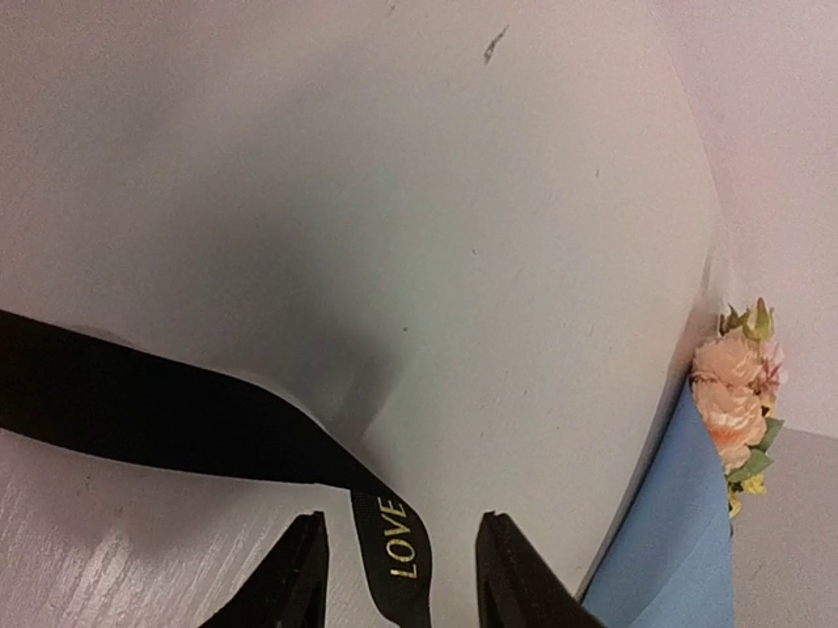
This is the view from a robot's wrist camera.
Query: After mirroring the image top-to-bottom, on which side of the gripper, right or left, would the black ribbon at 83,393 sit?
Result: left
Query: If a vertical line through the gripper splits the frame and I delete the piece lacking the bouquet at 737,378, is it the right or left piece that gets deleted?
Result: left
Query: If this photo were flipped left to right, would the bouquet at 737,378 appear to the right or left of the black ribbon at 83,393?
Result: left
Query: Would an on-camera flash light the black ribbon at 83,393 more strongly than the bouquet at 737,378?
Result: yes
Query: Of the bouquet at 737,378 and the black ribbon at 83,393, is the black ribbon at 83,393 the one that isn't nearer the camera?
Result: no
